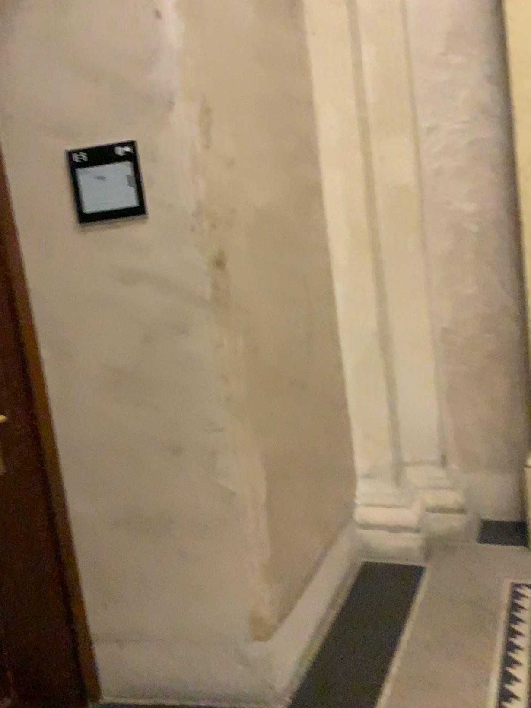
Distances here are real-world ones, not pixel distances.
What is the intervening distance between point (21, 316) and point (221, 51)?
1000 millimetres

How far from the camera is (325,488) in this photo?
273 cm

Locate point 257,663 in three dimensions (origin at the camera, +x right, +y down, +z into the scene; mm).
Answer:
(-24, 945, 2148)

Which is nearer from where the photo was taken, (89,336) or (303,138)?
(89,336)

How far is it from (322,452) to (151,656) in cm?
96

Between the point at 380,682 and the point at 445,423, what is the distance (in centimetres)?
131

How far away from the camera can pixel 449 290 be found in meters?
3.04

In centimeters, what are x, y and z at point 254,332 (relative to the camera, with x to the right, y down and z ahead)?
(-3, -7, 216)

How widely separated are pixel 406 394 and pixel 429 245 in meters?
0.66

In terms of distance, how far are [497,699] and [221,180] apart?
1.68 m

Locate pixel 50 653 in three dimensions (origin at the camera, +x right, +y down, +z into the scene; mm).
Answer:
(-652, 908, 2113)

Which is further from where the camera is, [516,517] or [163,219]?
[516,517]

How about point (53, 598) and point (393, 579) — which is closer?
point (53, 598)

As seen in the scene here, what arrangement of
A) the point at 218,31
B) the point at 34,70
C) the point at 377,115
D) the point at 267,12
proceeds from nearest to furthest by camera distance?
the point at 34,70 → the point at 218,31 → the point at 267,12 → the point at 377,115

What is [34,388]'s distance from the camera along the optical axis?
206 cm

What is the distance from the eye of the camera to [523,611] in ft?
7.84

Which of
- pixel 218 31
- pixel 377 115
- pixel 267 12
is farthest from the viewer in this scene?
pixel 377 115

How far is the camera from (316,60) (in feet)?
8.77

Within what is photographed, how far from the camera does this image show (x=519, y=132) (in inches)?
102

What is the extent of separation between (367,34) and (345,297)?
106cm

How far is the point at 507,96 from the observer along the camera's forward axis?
107 inches

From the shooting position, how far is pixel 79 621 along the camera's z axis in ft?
7.25

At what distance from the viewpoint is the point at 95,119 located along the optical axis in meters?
1.88
